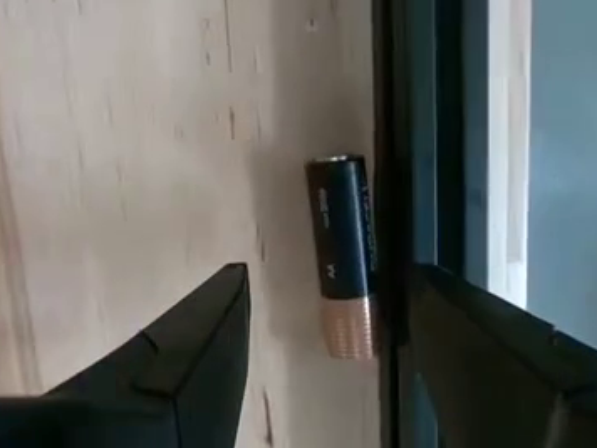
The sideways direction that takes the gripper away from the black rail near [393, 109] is left.
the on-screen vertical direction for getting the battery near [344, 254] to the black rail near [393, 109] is up
